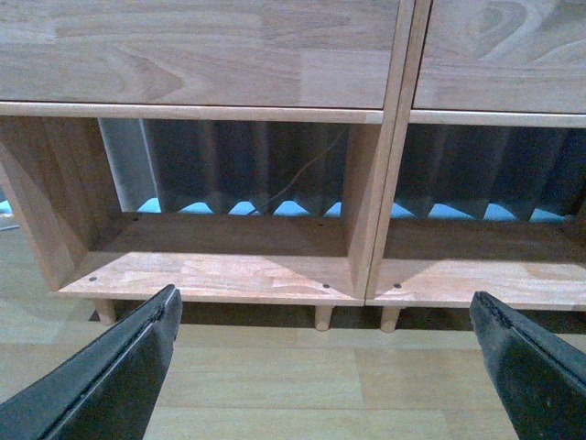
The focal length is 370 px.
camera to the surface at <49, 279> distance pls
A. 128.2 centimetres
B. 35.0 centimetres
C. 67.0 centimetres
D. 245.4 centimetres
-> C
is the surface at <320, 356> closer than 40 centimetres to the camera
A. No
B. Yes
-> A
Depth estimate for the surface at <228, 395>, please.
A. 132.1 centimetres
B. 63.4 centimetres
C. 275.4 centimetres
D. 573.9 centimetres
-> B
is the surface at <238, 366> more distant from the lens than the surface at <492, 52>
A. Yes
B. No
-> A
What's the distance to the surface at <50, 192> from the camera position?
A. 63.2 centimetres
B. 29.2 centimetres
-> A
